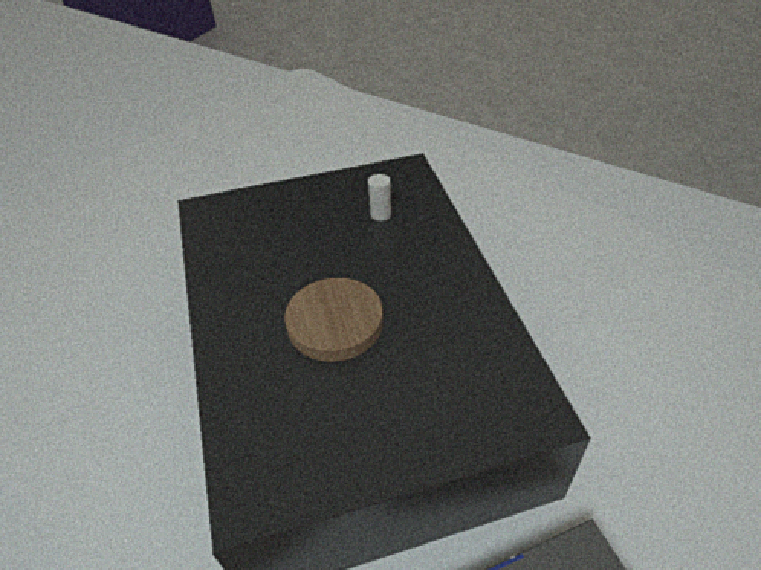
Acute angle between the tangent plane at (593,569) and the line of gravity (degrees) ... 90
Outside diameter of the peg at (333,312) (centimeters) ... 4
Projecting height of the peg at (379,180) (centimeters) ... 2
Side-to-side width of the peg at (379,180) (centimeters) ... 1
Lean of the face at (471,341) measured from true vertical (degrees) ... 90
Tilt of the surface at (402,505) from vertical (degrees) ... 0
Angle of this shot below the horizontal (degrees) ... 46
